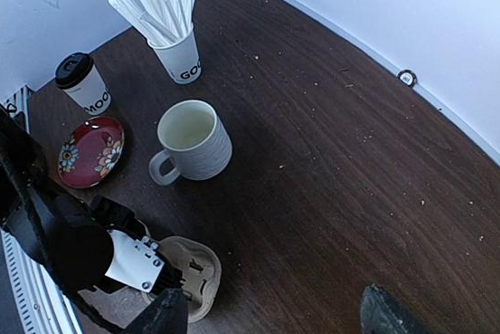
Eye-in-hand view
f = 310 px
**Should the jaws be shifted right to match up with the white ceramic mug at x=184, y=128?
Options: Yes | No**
No

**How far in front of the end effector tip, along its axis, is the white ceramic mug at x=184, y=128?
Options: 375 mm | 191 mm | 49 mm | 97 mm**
375 mm

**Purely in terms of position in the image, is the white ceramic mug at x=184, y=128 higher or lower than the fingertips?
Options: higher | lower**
higher

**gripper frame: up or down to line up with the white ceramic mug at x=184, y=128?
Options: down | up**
down

